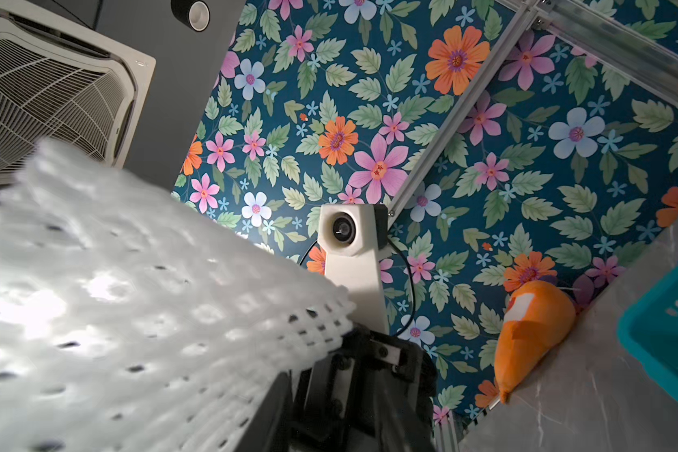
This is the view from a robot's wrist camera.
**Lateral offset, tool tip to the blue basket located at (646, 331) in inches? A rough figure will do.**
14 inches to the right, more or less.

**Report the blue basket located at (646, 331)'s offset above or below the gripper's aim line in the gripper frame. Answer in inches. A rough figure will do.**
Go 5 inches down.

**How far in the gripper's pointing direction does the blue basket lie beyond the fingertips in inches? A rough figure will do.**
6 inches or so.

